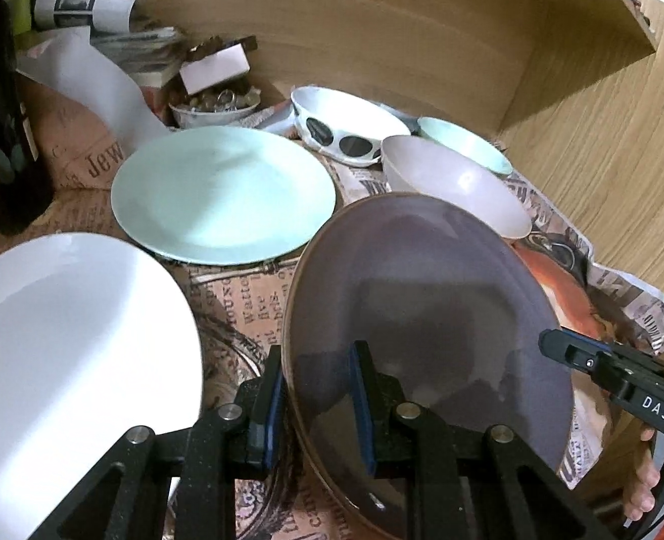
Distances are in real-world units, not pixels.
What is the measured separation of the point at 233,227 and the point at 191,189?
59 millimetres

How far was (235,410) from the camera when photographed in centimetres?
7.7

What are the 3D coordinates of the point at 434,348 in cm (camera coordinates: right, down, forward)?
(5.8, 4.4, 16.4)

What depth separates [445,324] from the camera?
175mm

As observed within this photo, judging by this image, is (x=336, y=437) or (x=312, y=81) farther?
(x=312, y=81)

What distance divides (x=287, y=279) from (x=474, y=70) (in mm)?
441

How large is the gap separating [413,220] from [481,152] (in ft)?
1.054

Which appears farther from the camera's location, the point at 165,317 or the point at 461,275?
the point at 461,275

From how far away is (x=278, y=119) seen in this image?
320 millimetres

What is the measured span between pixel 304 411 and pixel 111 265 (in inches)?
5.67

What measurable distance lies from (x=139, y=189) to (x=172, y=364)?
0.514 ft

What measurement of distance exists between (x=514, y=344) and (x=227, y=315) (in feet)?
0.602

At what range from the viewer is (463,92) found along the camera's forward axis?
40.6 centimetres

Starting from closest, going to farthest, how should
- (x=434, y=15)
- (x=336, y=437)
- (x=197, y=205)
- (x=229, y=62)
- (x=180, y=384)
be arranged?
(x=336, y=437) → (x=180, y=384) → (x=197, y=205) → (x=229, y=62) → (x=434, y=15)

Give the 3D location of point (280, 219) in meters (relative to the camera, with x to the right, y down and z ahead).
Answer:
(-0.040, -0.039, 0.235)

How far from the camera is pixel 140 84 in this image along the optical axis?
0.712 feet

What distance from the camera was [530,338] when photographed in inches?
7.02

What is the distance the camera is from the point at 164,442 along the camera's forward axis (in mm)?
67

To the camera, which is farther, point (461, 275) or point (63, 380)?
point (461, 275)

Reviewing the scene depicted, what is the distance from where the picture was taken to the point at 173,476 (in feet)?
0.206

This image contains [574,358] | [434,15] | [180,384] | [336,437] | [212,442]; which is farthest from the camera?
[434,15]

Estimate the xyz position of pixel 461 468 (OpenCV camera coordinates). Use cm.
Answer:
(3.5, 5.3, 6.6)

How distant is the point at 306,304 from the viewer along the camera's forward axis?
0.133 meters
